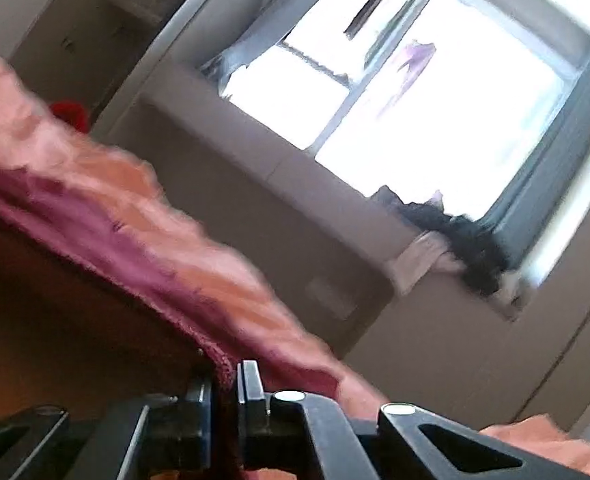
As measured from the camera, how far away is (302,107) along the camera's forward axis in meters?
2.665

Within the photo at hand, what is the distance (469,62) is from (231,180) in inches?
64.08

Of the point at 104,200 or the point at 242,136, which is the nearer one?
the point at 104,200

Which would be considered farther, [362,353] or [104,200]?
[362,353]

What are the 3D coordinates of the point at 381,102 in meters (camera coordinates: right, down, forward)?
(0.512, -0.787, 2.848)

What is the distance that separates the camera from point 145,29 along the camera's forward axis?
2.273 metres

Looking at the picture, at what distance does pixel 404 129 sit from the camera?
282.6 centimetres

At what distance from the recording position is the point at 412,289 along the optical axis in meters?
1.900

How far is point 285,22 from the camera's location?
94.29 inches

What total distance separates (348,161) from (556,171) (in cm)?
113.5

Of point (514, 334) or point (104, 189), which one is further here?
point (514, 334)

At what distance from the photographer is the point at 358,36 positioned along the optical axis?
2.115 meters

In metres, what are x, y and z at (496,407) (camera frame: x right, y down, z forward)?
(0.832, 0.661, 1.864)

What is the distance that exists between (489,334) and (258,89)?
5.598 ft

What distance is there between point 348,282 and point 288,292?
29.4cm

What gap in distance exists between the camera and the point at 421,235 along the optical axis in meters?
1.931

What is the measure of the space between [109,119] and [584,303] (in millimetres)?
2095

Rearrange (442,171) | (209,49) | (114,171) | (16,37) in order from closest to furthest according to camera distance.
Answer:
(114,171), (16,37), (209,49), (442,171)

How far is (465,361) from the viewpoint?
6.189ft

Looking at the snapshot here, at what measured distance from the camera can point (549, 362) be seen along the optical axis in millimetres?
1856

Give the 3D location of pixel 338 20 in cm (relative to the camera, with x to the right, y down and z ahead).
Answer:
(27.0, -122.1, 265.4)

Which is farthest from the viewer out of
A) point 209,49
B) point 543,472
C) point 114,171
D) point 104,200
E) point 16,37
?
point 209,49

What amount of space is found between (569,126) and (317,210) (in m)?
1.473
